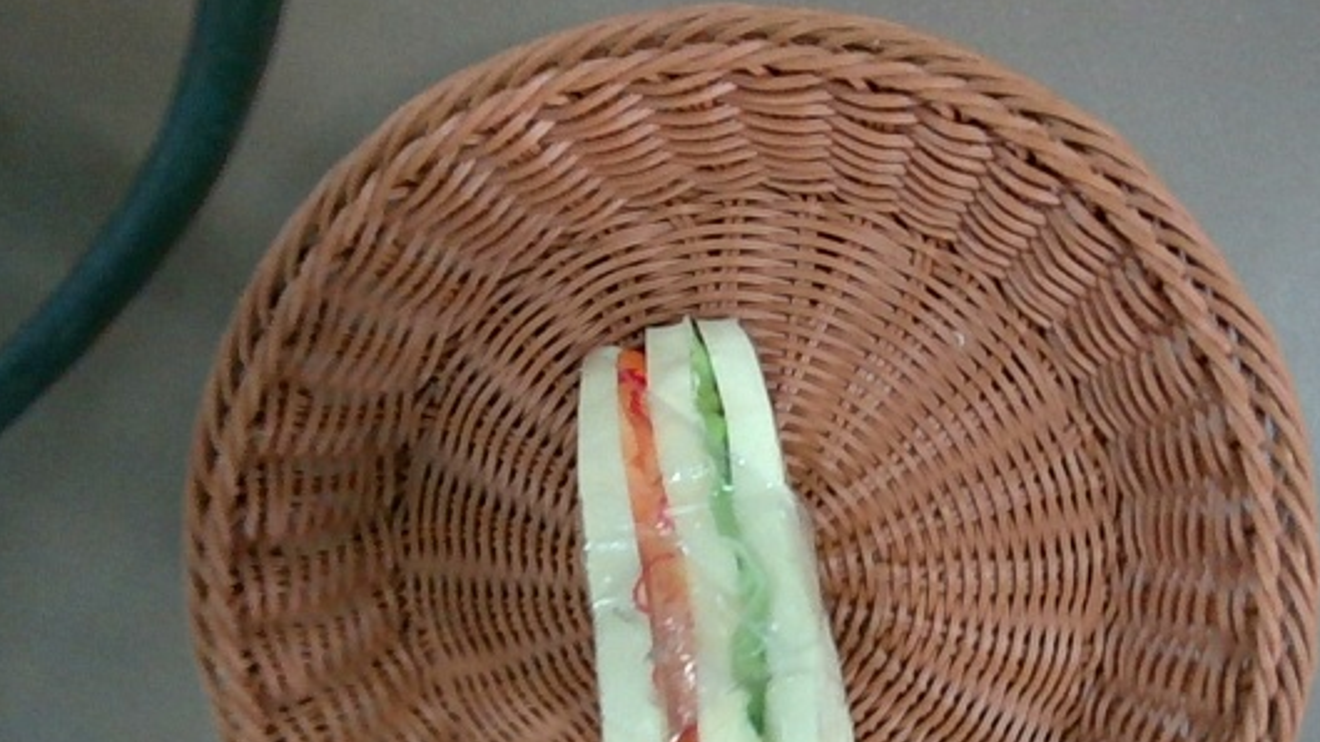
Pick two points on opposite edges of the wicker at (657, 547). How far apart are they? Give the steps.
True span ≈ 29.1 cm
Edges: (188, 547), (1318, 547)
Apparent span = 1318 - 188 = 1130 px
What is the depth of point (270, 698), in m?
0.269
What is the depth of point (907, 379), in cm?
27.7
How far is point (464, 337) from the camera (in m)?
0.283
